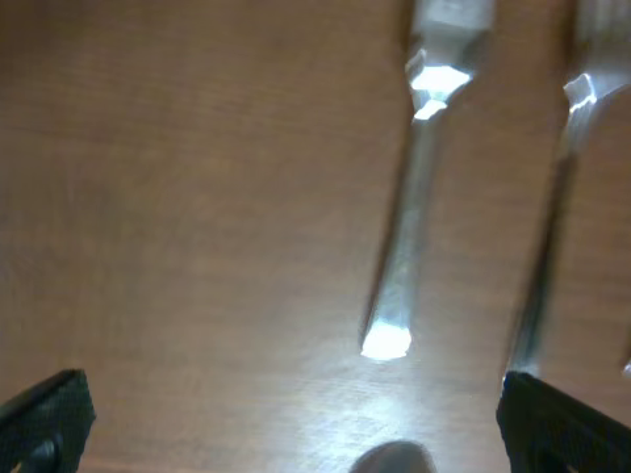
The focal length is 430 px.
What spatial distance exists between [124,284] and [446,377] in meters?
0.166

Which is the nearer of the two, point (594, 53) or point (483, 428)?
point (594, 53)

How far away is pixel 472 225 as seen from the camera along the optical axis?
0.669 ft

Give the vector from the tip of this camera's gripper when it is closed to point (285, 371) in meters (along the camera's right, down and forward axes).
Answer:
(-0.009, 0.032, 0.116)

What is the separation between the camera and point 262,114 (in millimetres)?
179

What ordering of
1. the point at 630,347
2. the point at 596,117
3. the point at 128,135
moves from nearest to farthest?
the point at 128,135 < the point at 596,117 < the point at 630,347

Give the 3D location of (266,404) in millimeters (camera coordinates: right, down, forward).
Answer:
(-25, 84, 213)

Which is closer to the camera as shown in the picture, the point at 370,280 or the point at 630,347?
the point at 370,280

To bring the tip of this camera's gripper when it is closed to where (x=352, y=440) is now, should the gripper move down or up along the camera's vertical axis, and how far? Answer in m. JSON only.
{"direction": "down", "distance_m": 0.073}

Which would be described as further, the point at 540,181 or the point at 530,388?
the point at 540,181

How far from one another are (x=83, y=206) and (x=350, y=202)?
117 mm

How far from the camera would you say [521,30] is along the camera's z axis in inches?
7.29

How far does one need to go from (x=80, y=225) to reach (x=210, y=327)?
74mm

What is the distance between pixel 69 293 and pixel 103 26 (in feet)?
0.380

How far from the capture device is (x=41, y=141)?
0.558 feet

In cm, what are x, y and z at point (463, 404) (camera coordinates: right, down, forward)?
(7.7, 8.8, 22.8)

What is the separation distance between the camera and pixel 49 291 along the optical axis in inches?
7.32

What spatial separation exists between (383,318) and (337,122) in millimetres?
95

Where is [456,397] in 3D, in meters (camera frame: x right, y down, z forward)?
(0.073, 0.084, 0.226)

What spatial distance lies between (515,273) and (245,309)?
13.2cm

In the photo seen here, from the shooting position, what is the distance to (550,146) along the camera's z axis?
0.200 metres

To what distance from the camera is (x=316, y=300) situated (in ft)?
0.667

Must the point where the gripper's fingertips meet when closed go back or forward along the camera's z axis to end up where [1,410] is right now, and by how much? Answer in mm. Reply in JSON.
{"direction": "back", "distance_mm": 26}

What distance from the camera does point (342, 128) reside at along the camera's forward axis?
185 mm

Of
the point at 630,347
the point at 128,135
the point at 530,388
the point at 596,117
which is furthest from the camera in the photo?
the point at 630,347

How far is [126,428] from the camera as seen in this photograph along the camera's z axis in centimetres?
20.7

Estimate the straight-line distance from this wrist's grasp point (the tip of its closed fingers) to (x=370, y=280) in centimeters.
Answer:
11.4
